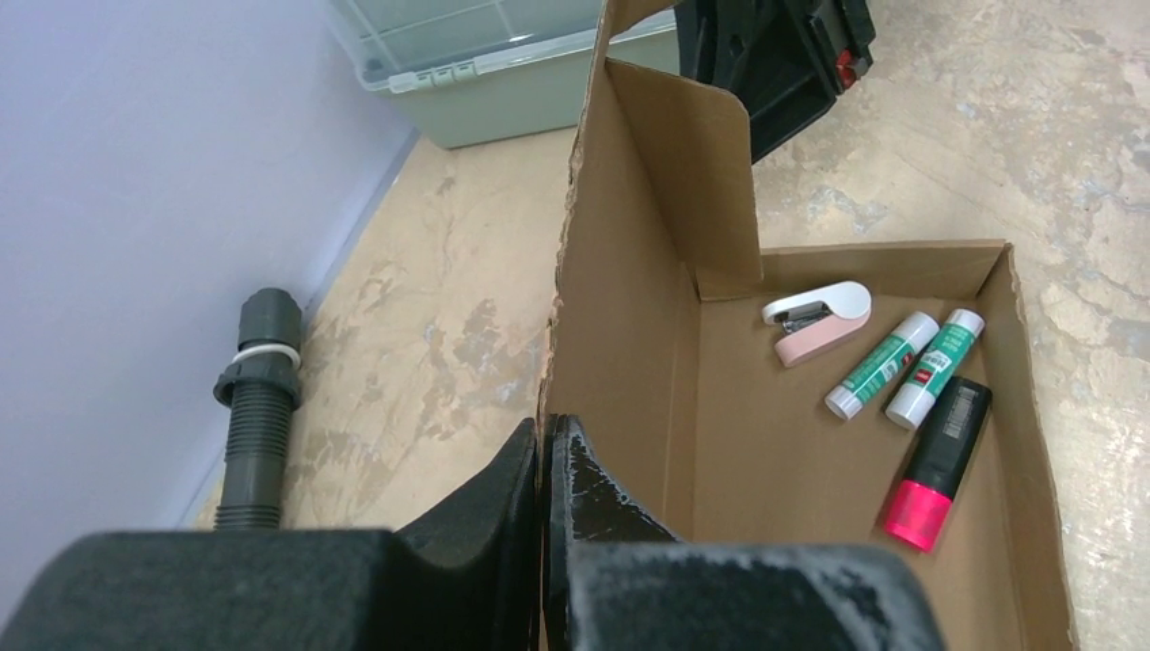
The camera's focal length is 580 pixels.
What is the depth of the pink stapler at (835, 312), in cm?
35.9
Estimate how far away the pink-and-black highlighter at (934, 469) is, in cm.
34.0
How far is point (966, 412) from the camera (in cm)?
33.5
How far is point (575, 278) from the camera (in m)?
0.178
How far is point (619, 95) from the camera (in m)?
0.230
